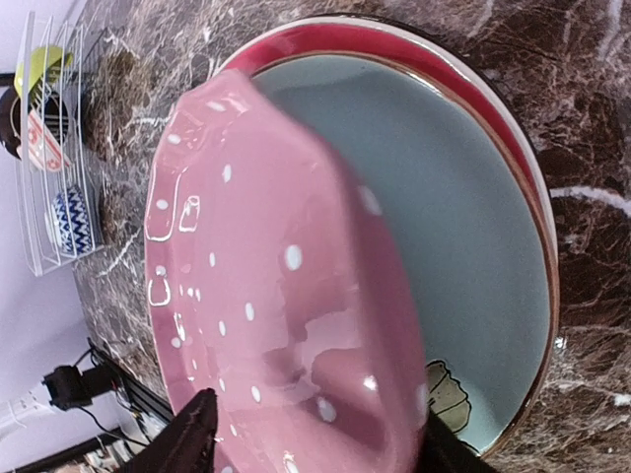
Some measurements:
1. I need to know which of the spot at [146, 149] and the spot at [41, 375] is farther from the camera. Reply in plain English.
It would be the spot at [41, 375].
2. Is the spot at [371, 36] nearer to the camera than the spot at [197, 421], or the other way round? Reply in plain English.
The nearer one is the spot at [197, 421].
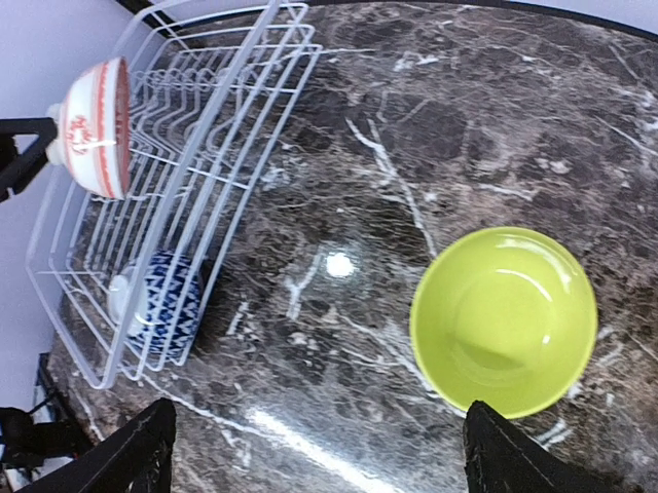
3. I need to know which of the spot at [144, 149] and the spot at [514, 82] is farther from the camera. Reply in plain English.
It would be the spot at [144, 149].
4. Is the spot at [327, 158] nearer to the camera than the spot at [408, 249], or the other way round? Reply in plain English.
The nearer one is the spot at [408, 249].
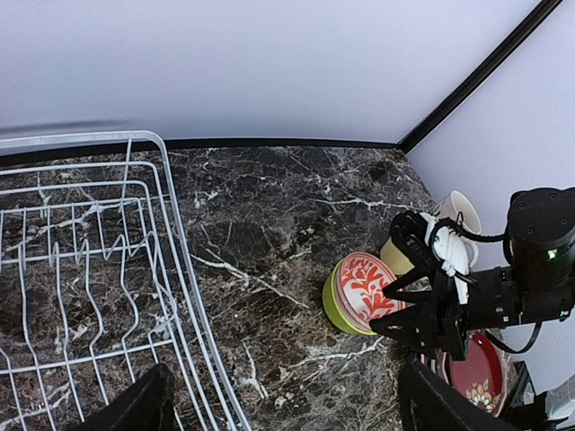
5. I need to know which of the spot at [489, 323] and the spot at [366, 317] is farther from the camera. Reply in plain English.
It would be the spot at [366, 317].
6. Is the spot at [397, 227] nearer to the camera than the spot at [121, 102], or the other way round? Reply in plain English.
The nearer one is the spot at [397, 227].
